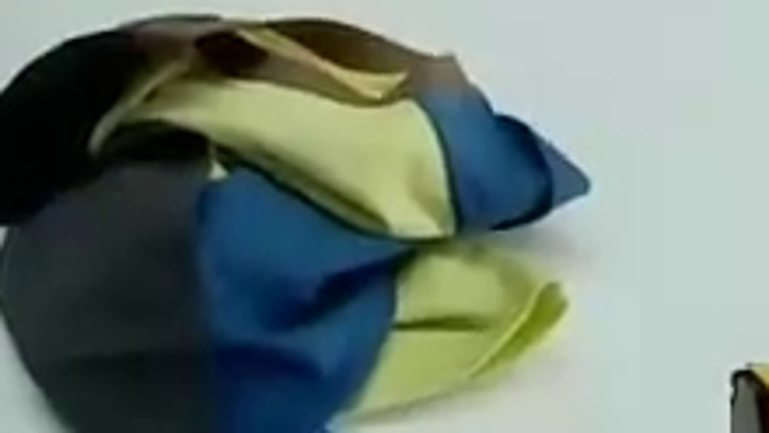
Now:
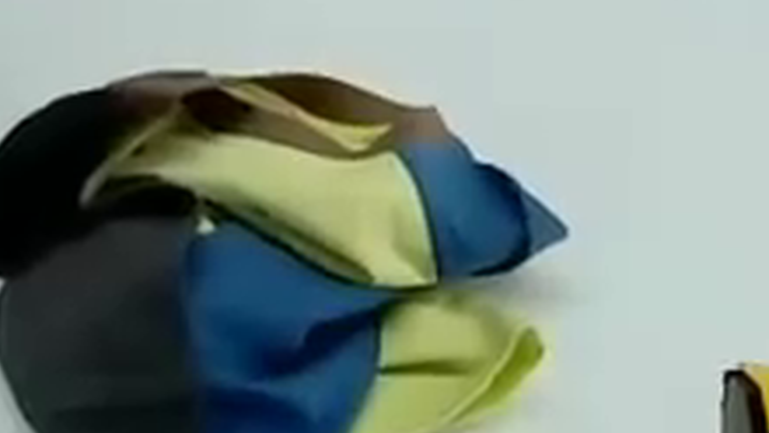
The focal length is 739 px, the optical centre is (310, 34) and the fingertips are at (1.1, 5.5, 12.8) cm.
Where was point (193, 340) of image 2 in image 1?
[204, 290]
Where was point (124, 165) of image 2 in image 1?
[135, 111]
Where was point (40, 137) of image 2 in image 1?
[48, 80]
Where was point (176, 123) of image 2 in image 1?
[189, 68]
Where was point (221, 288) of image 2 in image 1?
[233, 236]
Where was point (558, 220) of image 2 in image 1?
[581, 173]
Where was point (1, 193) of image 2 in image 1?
[8, 139]
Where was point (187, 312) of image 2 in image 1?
[197, 261]
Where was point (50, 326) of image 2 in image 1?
[56, 275]
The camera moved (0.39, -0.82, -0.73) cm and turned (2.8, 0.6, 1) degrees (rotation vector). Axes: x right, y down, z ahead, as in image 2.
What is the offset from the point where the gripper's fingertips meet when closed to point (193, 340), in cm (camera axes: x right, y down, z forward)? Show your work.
Same point in image 1: (204, 290)
Lens distortion: too large to triangulate
Estimated depth ≈ 20.8 cm
Right of the camera ≈ -3.5 cm
Down from the camera ≈ 9.3 cm
Offset = (right, down, depth) − fingertips = (-3.5, 9.3, 20.8) − (1.1, 5.5, 12.8) = (-4.6, 3.8, 8.0) cm
Between the fingers? no
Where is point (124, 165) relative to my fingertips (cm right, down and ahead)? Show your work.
Same point in image 1: (135, 111)
Lens distortion: too large to triangulate
Estimated depth ≈ 30.6 cm
Right of the camera ≈ -8.0 cm
Down from the camera ≈ 5.6 cm
Offset = (right, down, depth) − fingertips = (-8.0, 5.6, 30.6) − (1.1, 5.5, 12.8) = (-9.1, 0.1, 17.8) cm
Between the fingers? no
